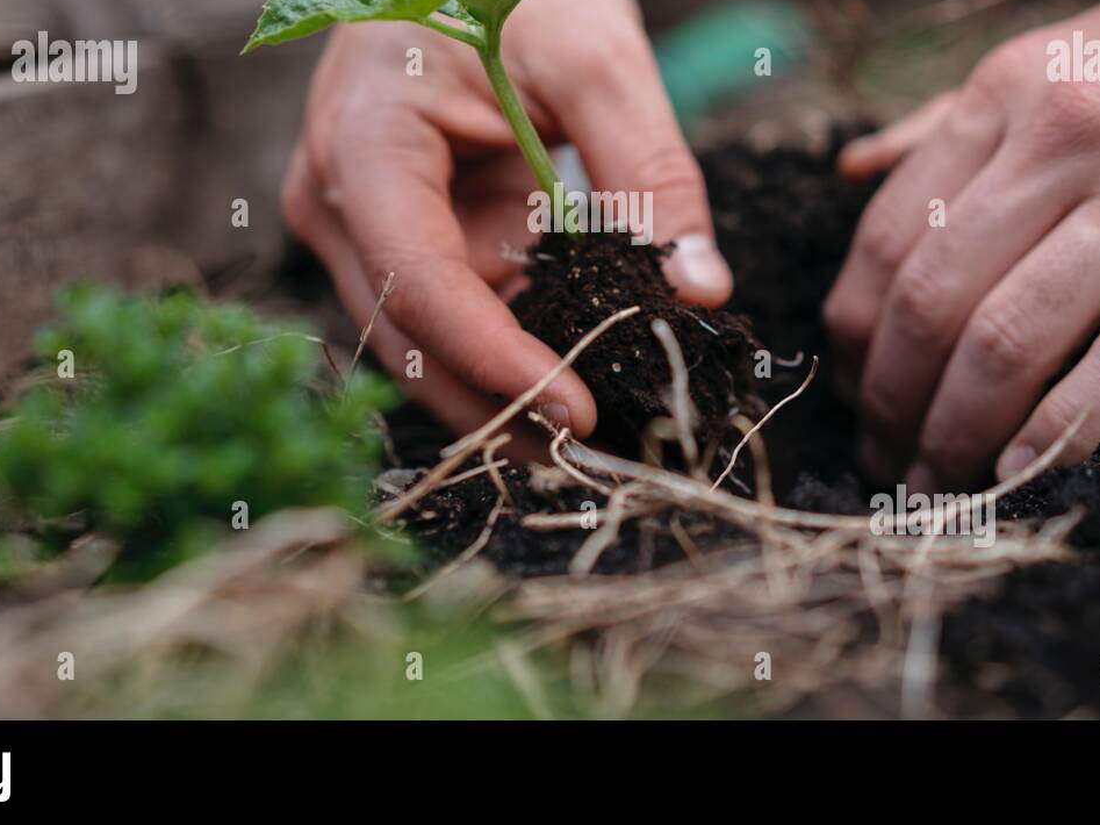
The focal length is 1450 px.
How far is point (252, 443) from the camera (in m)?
0.31
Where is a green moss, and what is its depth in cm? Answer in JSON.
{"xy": [171, 431], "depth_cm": 30.0}
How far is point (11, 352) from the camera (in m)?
0.50
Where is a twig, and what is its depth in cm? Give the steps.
Location: (490, 425)
Endpoints: (382, 522), (635, 307)
Apparent span = √((635 − 382)² + (522 − 307)²) = 332 px
Actual span ≈ 7.8 cm
Distance = focal length × actual span ÷ apparent span = 1450 × 7.8 ÷ 332 = 34.1 cm
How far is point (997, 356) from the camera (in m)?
0.42
